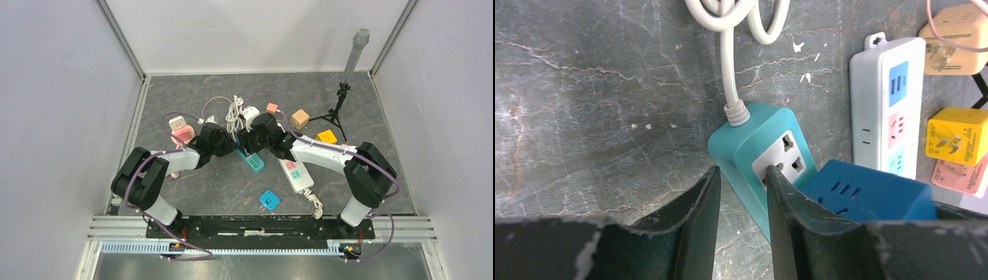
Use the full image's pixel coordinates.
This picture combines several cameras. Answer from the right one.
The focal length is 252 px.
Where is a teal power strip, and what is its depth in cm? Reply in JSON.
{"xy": [756, 152], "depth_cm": 13.9}
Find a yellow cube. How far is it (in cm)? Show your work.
Position in the image: (957, 136)
Edges: (955, 163), (960, 107)
Span in the image = sqrt((960 - 955)^2 + (163 - 107)^2) = 56 px
Physical span: about 7.9 cm
Depth = focal length * physical span / span in the image = 252 * 7.9 / 56 = 35.6 cm
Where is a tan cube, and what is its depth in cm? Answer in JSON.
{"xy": [954, 38], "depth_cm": 25.6}
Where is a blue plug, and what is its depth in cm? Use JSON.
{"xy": [867, 195], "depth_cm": 13.3}
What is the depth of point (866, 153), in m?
0.239
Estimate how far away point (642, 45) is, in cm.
12.2
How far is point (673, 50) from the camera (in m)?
0.131
